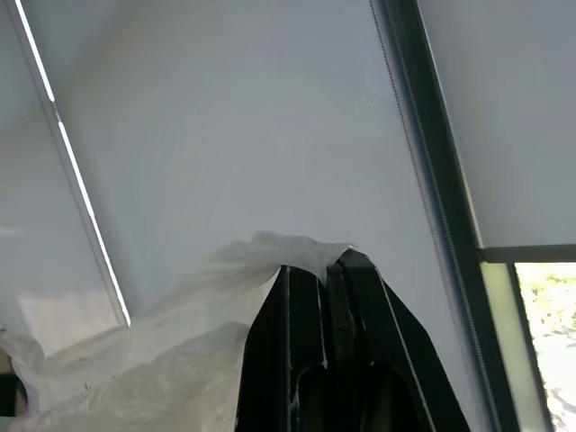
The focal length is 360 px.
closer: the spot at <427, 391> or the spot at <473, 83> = the spot at <427, 391>
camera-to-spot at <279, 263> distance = 9.0 centimetres
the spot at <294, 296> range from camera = 7.3 centimetres
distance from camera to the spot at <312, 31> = 59.4 centimetres
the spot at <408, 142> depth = 59.0 centimetres
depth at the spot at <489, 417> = 60.9 centimetres
